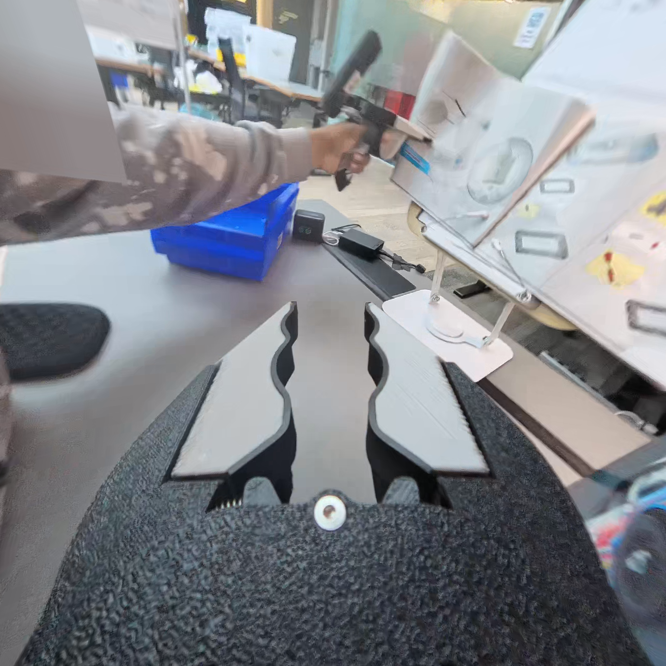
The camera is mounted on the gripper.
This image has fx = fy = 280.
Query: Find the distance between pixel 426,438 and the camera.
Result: 6.9 centimetres
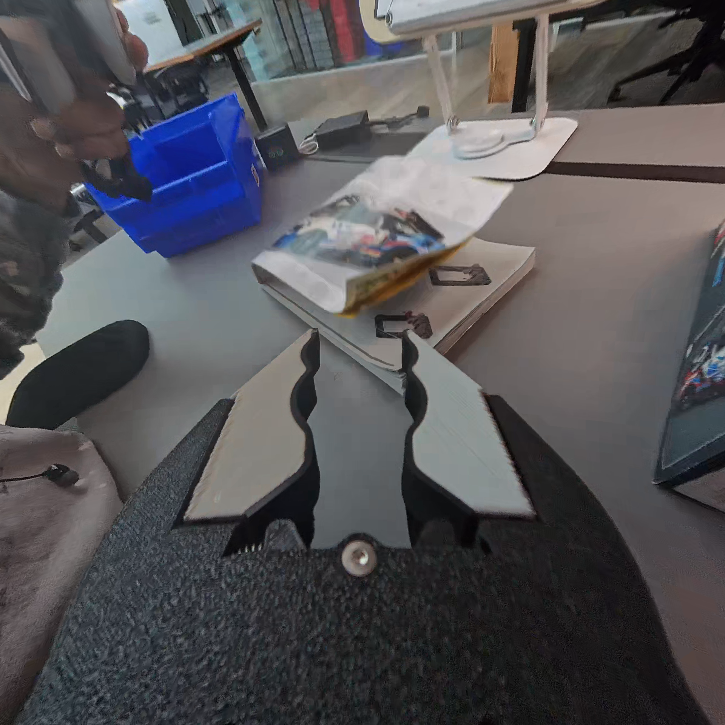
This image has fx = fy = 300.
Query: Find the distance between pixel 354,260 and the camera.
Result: 27.3 centimetres
